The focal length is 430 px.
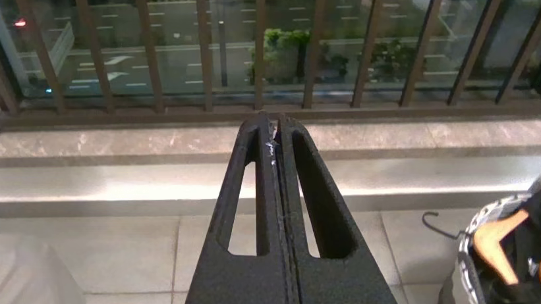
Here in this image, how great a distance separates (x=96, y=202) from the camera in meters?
1.195

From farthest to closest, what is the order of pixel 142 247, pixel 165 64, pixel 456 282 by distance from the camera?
1. pixel 142 247
2. pixel 165 64
3. pixel 456 282

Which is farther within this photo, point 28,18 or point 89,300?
point 89,300

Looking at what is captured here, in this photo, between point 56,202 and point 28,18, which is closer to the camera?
point 28,18

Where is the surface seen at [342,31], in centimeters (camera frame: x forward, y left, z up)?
(100.6, -16.2, 27.7)

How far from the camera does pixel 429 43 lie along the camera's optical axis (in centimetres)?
105.6

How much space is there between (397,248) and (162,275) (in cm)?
63.8

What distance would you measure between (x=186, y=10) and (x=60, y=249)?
74.2 cm

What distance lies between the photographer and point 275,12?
95.5 cm

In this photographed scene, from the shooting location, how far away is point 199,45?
3.187 feet

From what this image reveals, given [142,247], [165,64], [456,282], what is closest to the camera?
[456,282]

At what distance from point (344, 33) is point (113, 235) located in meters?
0.821

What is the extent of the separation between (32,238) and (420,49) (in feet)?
2.898

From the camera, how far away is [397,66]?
3.593ft

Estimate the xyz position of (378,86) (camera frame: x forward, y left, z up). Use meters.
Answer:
(1.138, -0.274, 0.170)

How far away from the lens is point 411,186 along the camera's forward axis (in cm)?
125.9

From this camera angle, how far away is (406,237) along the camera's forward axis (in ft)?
4.078

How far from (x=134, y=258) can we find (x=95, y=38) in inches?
23.14

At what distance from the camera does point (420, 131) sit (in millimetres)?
1152

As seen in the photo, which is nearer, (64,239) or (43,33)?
(43,33)

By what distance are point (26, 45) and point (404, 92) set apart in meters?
0.948

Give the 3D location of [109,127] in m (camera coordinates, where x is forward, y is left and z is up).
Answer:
(1.098, 0.420, 0.066)

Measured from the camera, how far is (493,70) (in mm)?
1133
